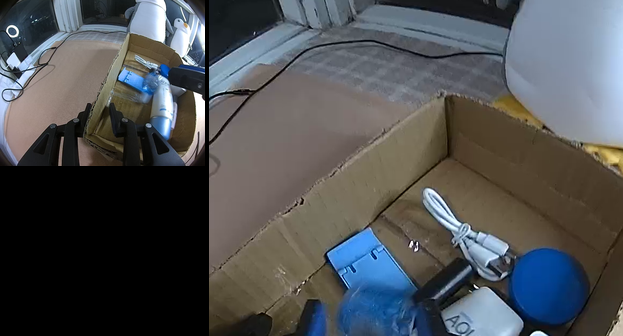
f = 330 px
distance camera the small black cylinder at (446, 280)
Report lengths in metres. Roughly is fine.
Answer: 0.18 metres
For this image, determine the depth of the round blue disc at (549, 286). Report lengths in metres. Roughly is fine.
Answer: 0.18 metres
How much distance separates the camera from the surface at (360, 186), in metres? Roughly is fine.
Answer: 0.21 metres
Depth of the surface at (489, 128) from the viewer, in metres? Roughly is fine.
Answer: 0.23 metres
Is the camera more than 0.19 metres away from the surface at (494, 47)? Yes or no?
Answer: yes
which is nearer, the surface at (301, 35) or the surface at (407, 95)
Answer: the surface at (407, 95)
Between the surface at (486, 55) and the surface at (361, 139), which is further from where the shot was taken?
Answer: the surface at (486, 55)
